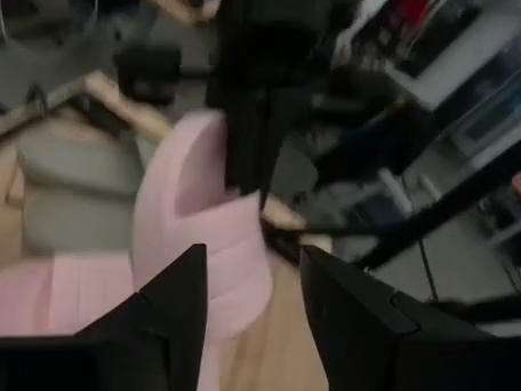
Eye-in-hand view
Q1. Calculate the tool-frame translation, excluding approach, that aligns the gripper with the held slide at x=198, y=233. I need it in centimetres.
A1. Left by 2.3cm, down by 2.6cm

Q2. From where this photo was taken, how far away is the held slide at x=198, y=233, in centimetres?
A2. 19.1cm

